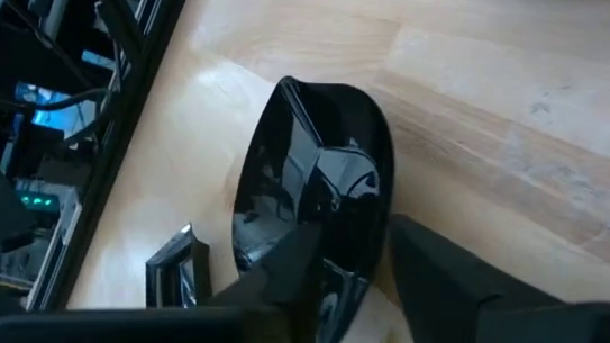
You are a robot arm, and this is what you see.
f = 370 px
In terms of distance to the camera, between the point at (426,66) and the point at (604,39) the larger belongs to the point at (426,66).
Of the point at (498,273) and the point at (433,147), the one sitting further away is the point at (433,147).
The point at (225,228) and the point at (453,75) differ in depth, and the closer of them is the point at (453,75).
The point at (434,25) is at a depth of 11.7 cm.
